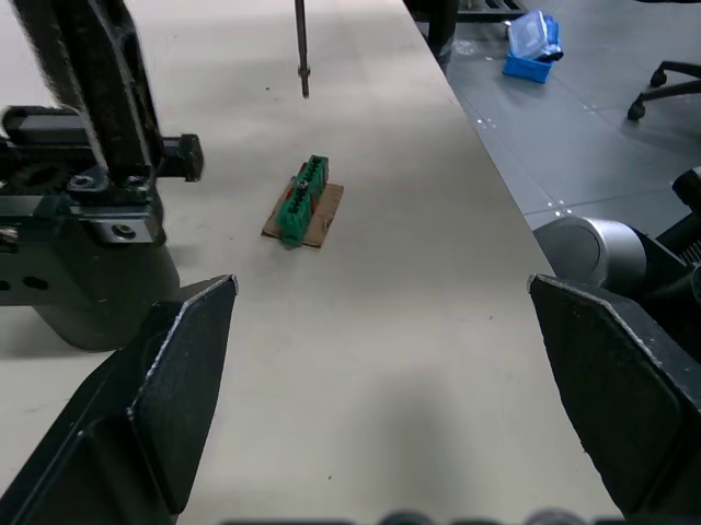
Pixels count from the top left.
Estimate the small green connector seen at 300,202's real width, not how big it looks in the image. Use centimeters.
1.3 centimeters.
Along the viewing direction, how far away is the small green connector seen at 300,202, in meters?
0.183 meters.
